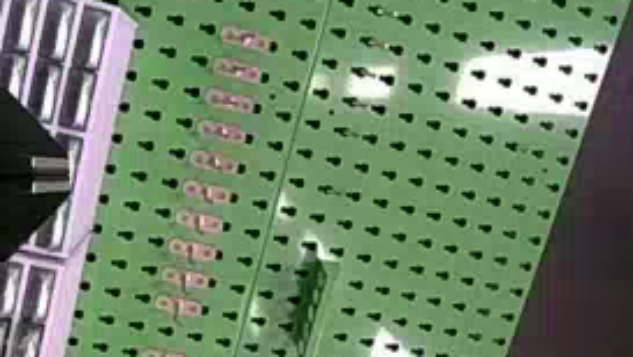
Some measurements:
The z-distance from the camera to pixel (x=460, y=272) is 0.919 metres.
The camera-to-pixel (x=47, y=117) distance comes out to 0.590 metres.
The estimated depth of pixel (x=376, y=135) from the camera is 0.842 metres.
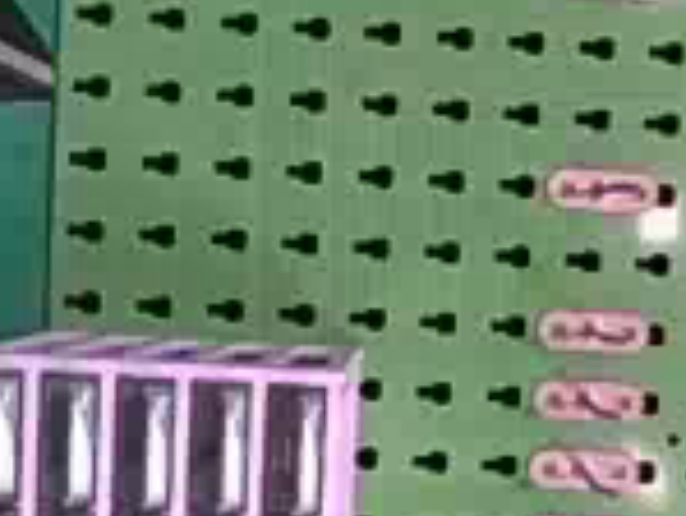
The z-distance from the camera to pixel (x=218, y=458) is 0.567 metres.
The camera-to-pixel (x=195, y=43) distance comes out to 0.715 metres.
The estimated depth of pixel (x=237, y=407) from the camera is 0.558 metres.
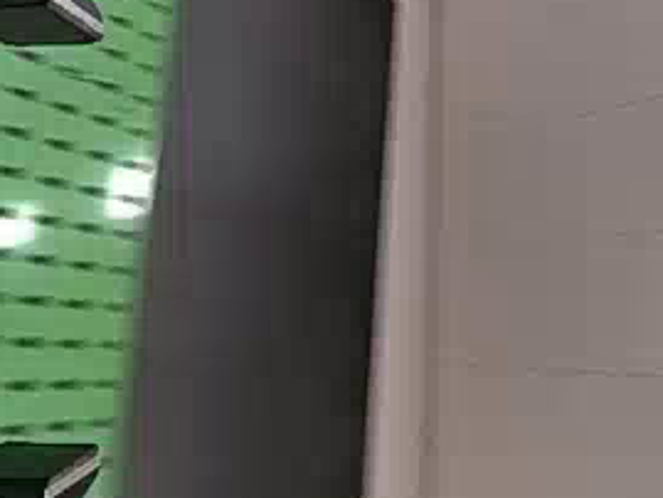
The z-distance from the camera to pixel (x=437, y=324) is 1.395 metres.
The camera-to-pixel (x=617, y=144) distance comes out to 1.143 metres.
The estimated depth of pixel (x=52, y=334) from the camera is 0.673 metres.
